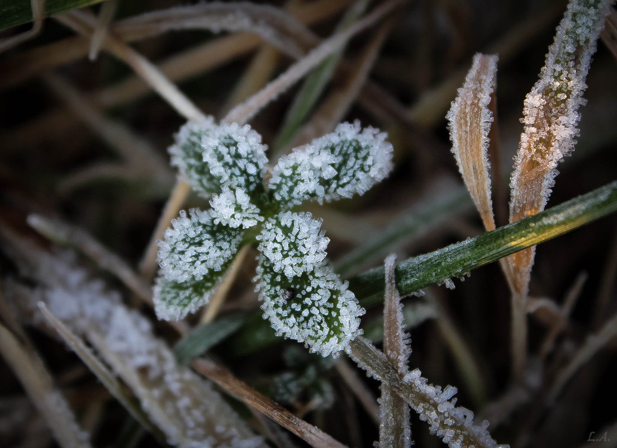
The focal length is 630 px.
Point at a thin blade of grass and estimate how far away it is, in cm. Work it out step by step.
Pixel: (474, 133)
Endpoints: (475, 54), (487, 229)
Apparent size = sqrt((487 - 475)**2 + (229 - 54)**2) = 175 px
True size ~ 1.6 cm
Depth = focal length * true size / apparent size = 630 * 1.6 / 175 = 5.8 cm
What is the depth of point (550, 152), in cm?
5.6
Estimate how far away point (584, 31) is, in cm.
5.6
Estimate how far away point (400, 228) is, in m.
0.076
